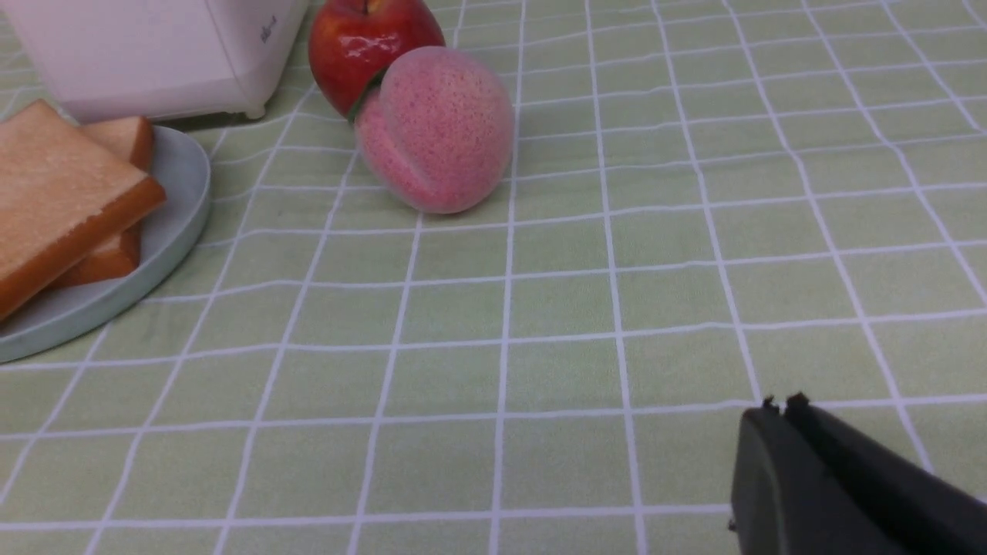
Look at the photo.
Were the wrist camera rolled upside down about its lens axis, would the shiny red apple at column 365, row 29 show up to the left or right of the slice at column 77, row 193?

Left

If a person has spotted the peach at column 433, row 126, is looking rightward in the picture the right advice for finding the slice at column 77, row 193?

No

